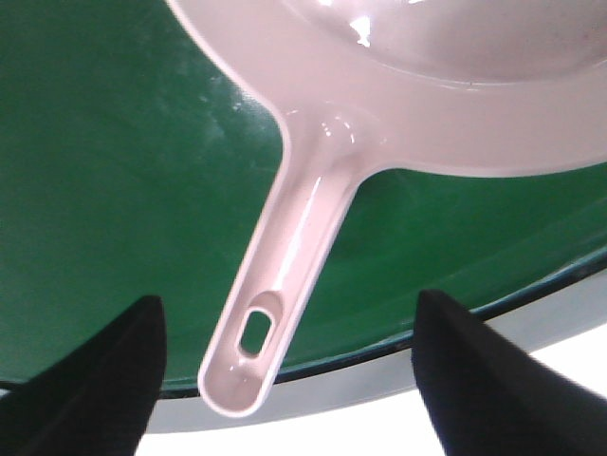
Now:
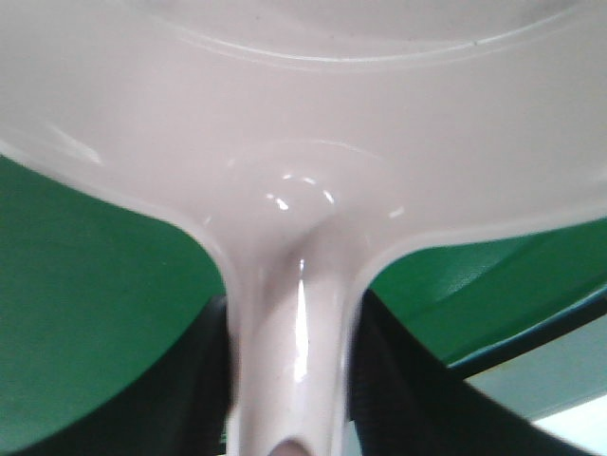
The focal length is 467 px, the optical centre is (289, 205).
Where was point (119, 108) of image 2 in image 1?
out of view
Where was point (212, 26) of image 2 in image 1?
out of view
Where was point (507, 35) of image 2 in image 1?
out of view
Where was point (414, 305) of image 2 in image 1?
[401, 252]
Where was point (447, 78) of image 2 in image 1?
out of view
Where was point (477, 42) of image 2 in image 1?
out of view
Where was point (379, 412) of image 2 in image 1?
on the gripper
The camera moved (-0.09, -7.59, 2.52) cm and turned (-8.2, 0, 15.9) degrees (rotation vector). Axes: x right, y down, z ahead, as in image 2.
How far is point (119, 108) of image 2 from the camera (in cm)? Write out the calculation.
Match in image 1: out of view, so can't triangulate
Estimated depth ≈ 11.6 cm
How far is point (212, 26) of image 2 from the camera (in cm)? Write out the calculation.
Match in image 1: out of view, so can't triangulate
Estimated depth ≈ 11.7 cm
